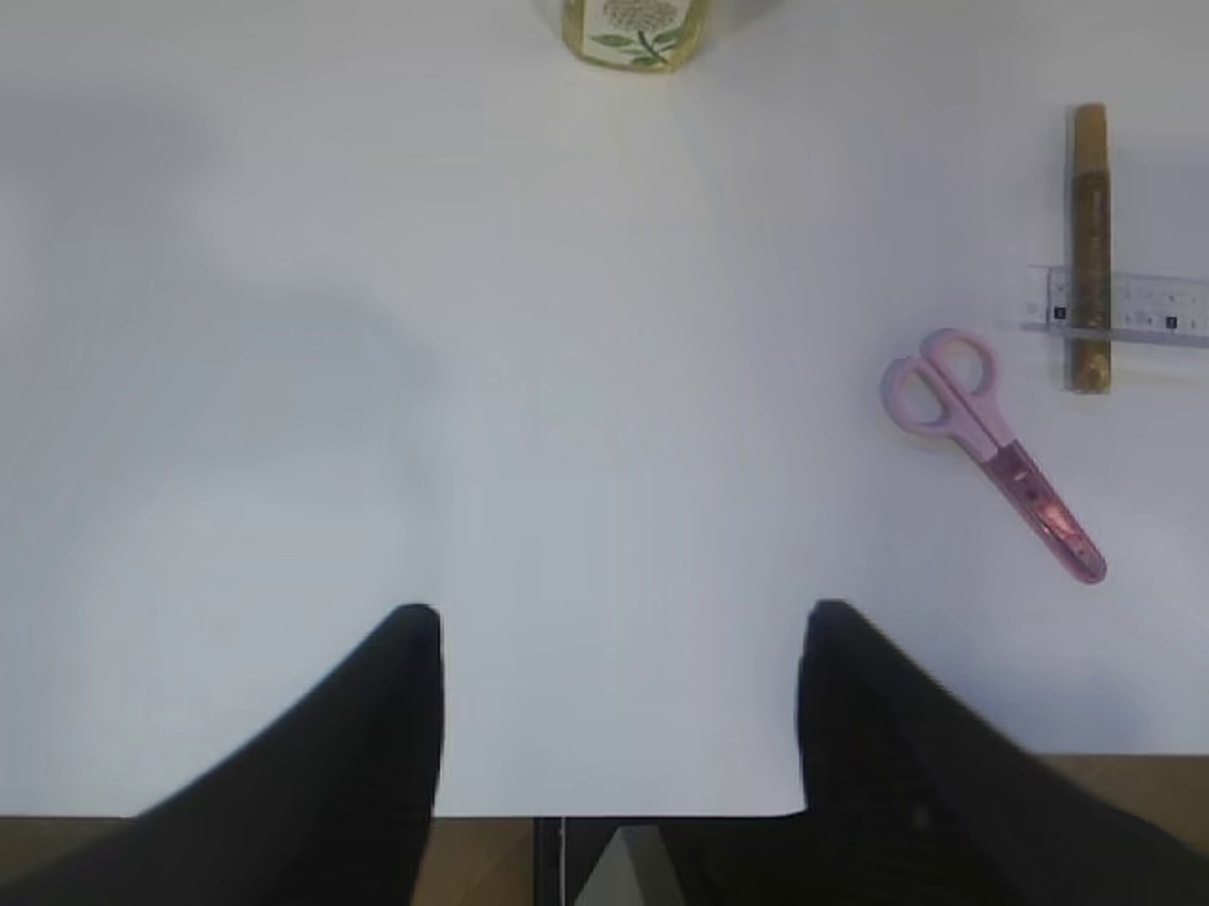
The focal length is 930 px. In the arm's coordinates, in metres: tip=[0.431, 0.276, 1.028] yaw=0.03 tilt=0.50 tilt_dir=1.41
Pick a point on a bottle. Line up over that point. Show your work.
Bottle: at (639, 36)
Where the gripper would land: (548, 577)
Gap right in the picture ≈ 0.033 m
Gap up in the picture ≈ 0.217 m
Picture right, in the arm's axes = (cos(yaw), sin(yaw)) = (cos(0.03), sin(0.03)) = (1.000, 0.030)
Picture up, in the arm's axes = (-sin(yaw), cos(yaw)) = (-0.030, 1.000)
Move = gap right * picture right + gap up * picture up = 0.033 * (1.000, 0.030) + 0.217 * (-0.030, 1.000) = (0.026, 0.218) m
Goal = tip + move = (0.431, 0.276) + (0.026, 0.218) = (0.457, 0.494) m
Length of the move = sqrt(0.026^2 + 0.218^2) = 0.220 m
Lined up before moving (within 0.02 m)? 0.220 >= 0.02, so no
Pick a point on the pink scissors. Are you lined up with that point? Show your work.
Pink scissors: at (971, 419)
Where the gripper would land: (548, 577)
Gap right in the picture ≈ 0.180 m
Gap up in the picture ≈ 0.069 m
Picture right, in the arm's axes = (cos(yaw), sin(yaw)) = (cos(0.03), sin(0.03)) = (1.000, 0.030)
Picture up, in the arm's axes = (-sin(yaw), cos(yaw)) = (-0.030, 1.000)
Move = gap right * picture right + gap up * picture up = 0.180 * (1.000, 0.030) + 0.069 * (-0.030, 1.000) = (0.178, 0.074) m
Goal = tip + move = (0.431, 0.276) + (0.178, 0.074) = (0.609, 0.350) m
Length of the move = sqrt(0.178^2 + 0.074^2) = 0.193 m
Lined up (within 0.02 m)? 0.193 >= 0.02, so no
